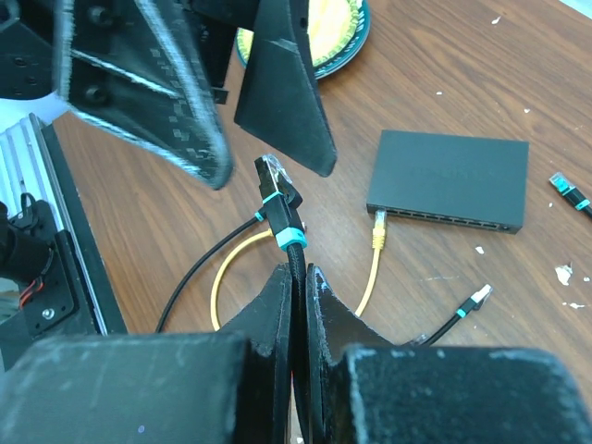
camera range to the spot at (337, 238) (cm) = 43
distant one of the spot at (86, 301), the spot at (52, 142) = spot at (52, 142)
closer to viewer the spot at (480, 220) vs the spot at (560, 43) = spot at (480, 220)
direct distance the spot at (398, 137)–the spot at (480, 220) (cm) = 13
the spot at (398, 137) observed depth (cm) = 43
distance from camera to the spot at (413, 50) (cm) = 50
